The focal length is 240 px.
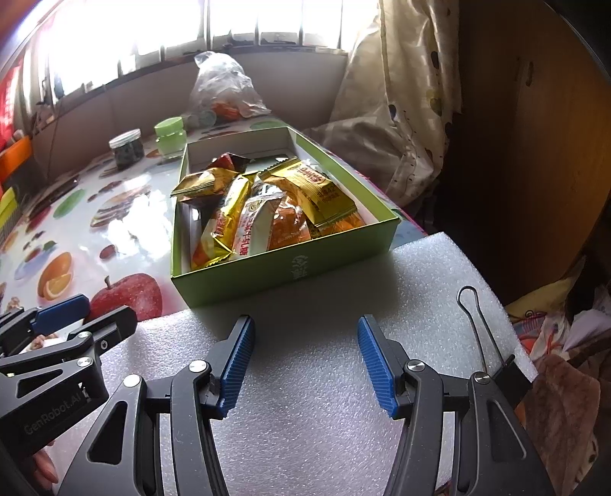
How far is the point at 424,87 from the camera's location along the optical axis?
0.427m

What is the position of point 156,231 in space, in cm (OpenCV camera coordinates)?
(-14.1, -2.7, 19.1)

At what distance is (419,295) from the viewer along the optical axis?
0.455 ft

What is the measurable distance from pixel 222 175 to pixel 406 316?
18.6 cm

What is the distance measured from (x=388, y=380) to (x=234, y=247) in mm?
120

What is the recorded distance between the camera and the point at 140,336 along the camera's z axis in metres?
0.115

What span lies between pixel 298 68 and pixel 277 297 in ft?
2.404

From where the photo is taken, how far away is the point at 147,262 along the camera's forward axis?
16.5 cm

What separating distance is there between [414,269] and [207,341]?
0.141 metres

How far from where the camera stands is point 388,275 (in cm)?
15.0

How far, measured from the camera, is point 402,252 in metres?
0.163

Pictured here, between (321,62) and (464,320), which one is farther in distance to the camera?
(321,62)

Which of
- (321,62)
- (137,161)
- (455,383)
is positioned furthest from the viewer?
(321,62)

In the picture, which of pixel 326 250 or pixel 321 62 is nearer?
pixel 326 250

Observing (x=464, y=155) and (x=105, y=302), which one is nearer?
(x=105, y=302)

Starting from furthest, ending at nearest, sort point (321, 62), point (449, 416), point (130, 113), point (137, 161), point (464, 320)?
point (321, 62)
point (130, 113)
point (137, 161)
point (464, 320)
point (449, 416)

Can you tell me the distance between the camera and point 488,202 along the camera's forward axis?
0.587 m

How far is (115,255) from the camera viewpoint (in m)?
0.168

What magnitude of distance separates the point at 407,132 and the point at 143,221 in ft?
1.928

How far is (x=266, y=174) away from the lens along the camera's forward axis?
0.604 feet

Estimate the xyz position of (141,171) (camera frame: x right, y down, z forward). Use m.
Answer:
(-0.272, -0.147, 0.303)

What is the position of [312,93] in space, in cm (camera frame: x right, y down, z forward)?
(2.4, -53.0, 61.3)

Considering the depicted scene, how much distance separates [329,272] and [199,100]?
547 millimetres
